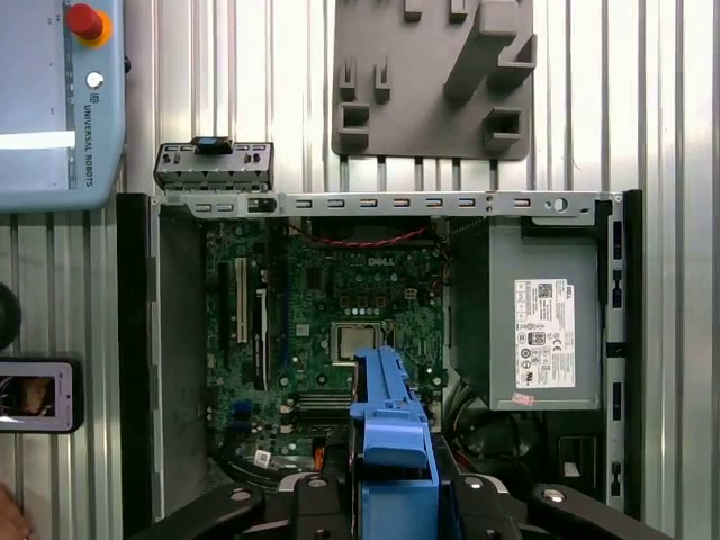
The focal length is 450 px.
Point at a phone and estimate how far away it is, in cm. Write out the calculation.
Pixel: (41, 388)
Edges: (42, 359), (42, 432)
Span in pixels = 432 - 359 = 73 px
True span ≈ 7.8 cm
Distance from the camera = focal length · true span / span in pixels = 450 · 7.8 / 73 = 48.1 cm
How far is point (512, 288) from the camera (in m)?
0.315
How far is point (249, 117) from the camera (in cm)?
47.0
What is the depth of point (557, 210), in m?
0.300
